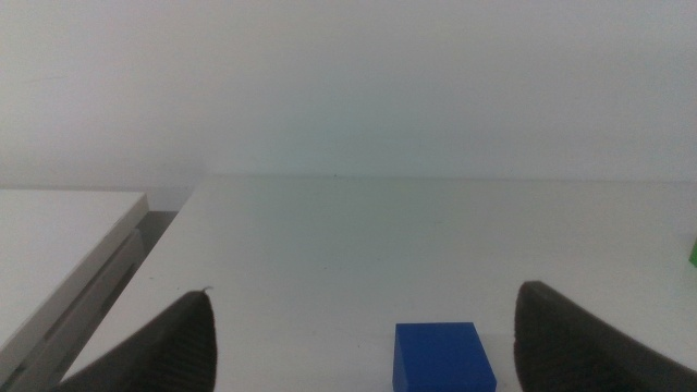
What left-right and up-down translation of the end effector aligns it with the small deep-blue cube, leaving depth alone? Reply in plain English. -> Move 5.0 centimetres right and 12.1 centimetres down.
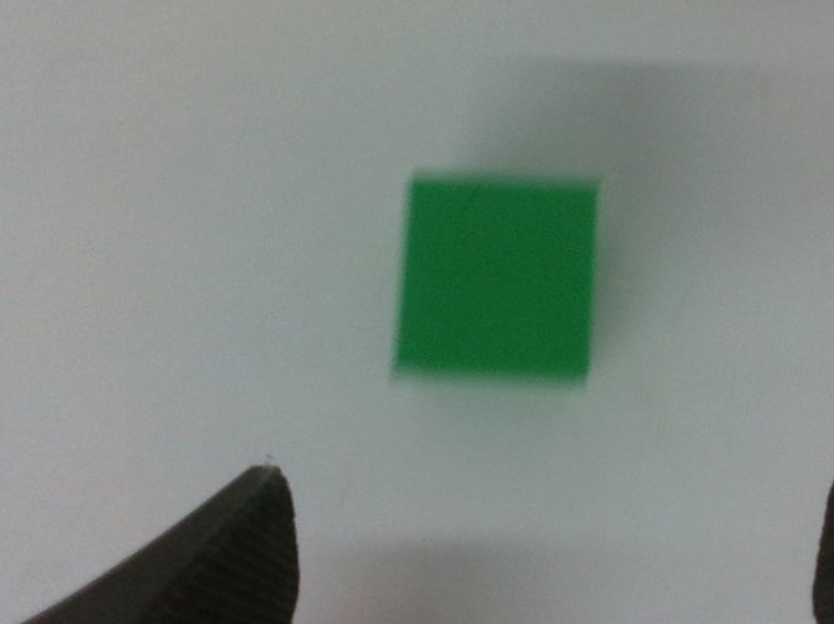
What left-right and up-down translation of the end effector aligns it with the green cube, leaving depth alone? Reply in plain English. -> Move 0.9 centimetres left and 1.0 centimetres up.
